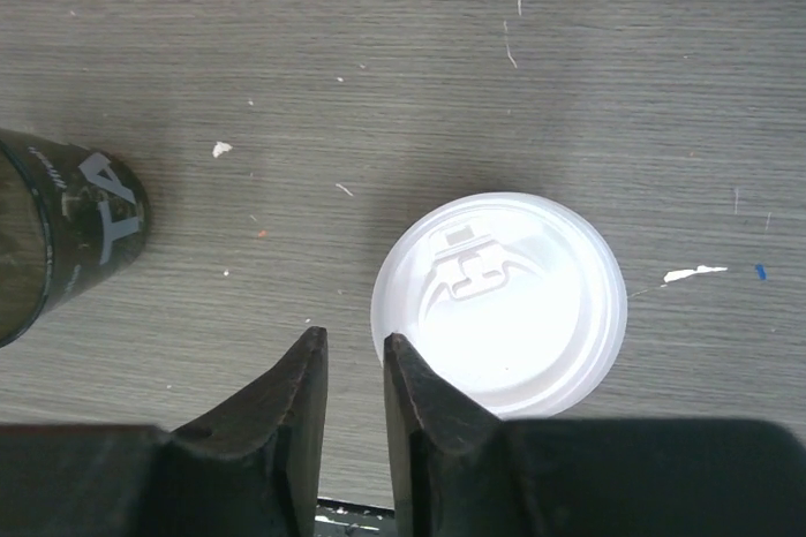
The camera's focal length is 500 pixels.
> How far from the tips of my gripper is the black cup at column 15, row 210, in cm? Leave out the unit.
20.1
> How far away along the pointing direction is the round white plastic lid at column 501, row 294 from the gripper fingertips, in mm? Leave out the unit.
36
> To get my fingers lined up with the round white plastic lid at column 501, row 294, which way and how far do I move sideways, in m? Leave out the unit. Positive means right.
+0.055
